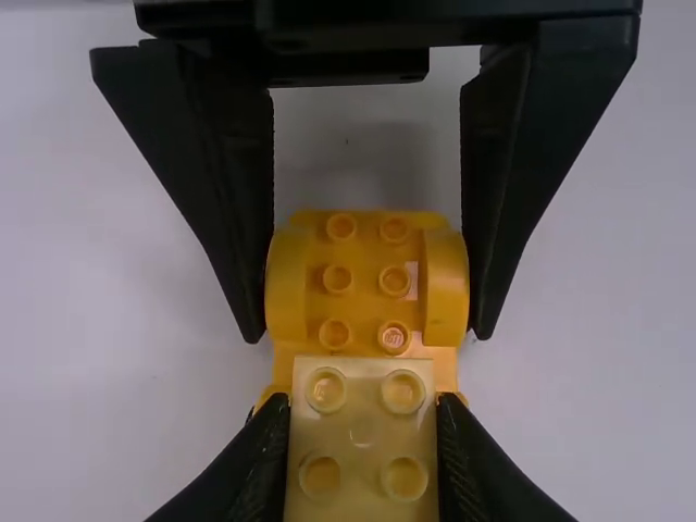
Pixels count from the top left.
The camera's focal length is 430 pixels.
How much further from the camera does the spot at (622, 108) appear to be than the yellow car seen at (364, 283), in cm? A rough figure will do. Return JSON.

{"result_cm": 5}

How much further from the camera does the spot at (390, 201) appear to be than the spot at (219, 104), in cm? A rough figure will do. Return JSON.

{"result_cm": 6}

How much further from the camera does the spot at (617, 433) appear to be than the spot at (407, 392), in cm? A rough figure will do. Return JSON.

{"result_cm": 3}

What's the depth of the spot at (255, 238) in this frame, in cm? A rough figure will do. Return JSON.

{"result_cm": 12}

